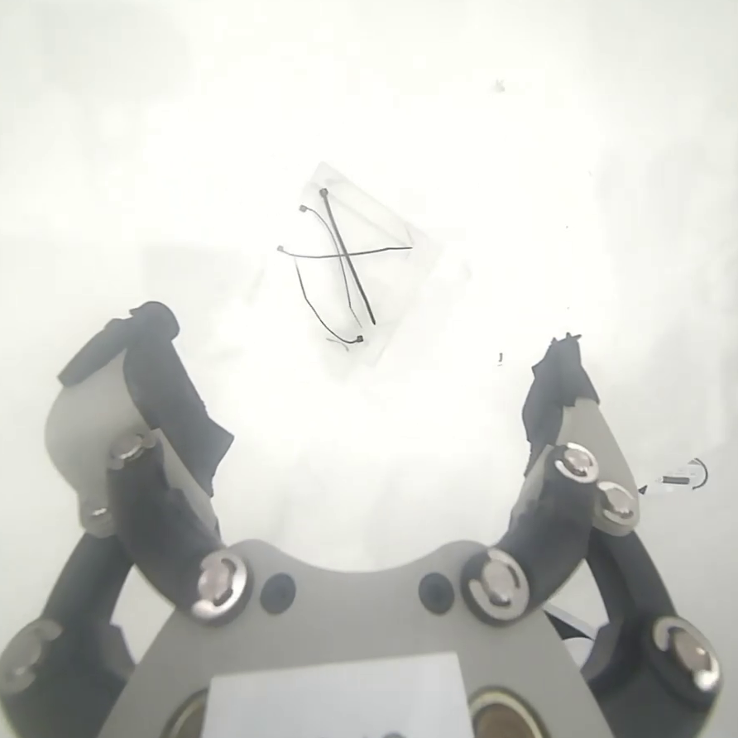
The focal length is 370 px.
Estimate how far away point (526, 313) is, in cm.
31.7
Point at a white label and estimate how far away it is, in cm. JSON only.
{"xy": [391, 714], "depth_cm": 4.6}
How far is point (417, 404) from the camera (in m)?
0.305
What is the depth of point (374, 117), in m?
0.253
